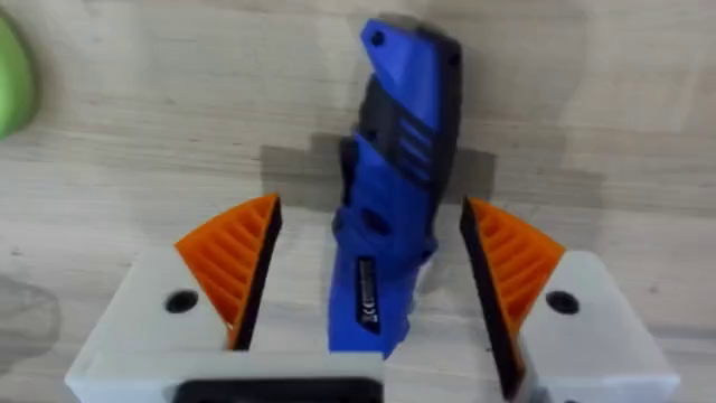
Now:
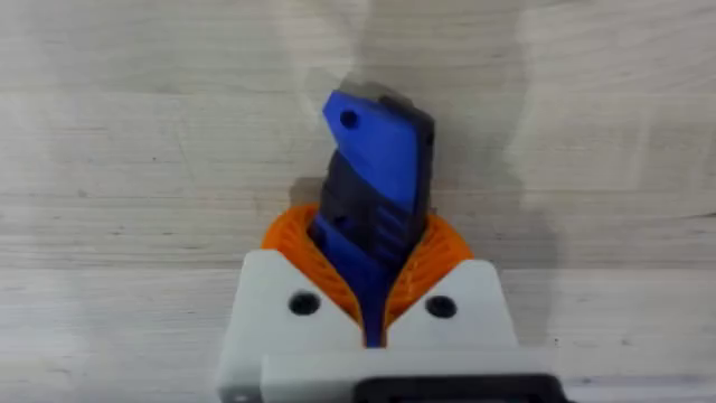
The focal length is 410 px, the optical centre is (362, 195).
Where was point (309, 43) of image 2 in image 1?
out of view
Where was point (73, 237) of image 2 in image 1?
[158, 141]
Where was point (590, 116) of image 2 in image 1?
[640, 55]
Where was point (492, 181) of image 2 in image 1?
[538, 115]
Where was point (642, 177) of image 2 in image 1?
[688, 121]
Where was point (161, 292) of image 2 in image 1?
[226, 200]
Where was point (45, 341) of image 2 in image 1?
[124, 237]
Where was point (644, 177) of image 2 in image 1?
[690, 121]
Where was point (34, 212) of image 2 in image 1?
[128, 115]
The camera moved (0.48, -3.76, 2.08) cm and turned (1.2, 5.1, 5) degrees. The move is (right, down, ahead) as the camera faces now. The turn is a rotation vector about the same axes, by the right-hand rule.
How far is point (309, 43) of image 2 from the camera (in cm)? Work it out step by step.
Same point in image 1: out of view, so can't triangulate
Depth ≈ 17.2 cm
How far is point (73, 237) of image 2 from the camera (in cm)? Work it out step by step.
Same point in image 1: (158, 141)
Lens distortion: small
With the camera's turn undone = (158, 141) rotated by (-1.2, -5.1, -5) degrees = (107, 168)
Disparity in y = 168 − 237 = -69 px
Pixels from centre = 168 − 195 = -27 px
Depth = (focal length × move down − pixels from centre × move ahead) / disparity = (410 × (-3.76) − (-27) × 2.08) / (-69) = (-1541.6 − (-56.16)) / (-69) = -1485.44 / (-69) = 21.5 cm
